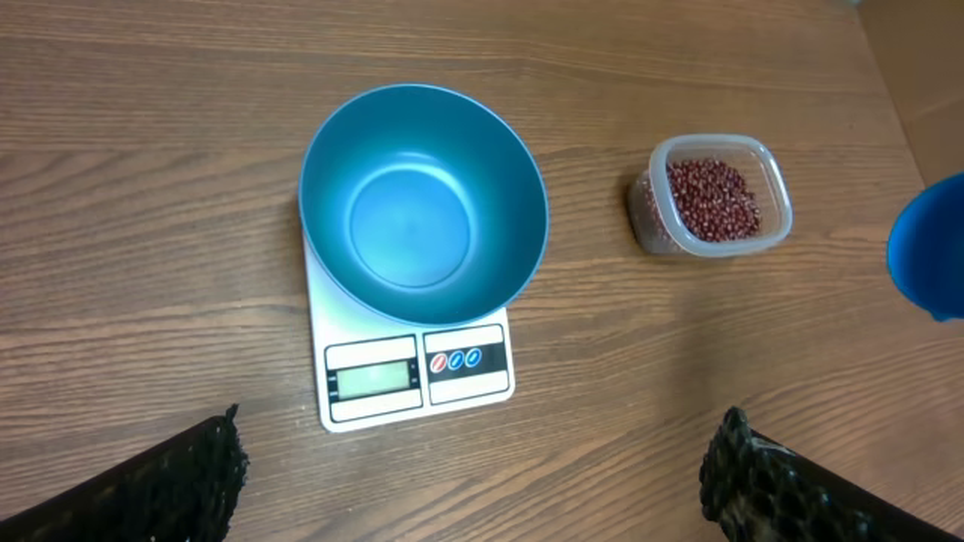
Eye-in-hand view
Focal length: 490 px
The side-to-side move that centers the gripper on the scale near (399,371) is 6.2cm left.
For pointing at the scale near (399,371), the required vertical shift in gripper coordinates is down.
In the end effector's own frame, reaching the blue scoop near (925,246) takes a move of 26.1cm right, 4.0cm down and 19.3cm forward.
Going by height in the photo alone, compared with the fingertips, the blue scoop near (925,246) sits higher.
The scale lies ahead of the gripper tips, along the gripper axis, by 22.5cm.
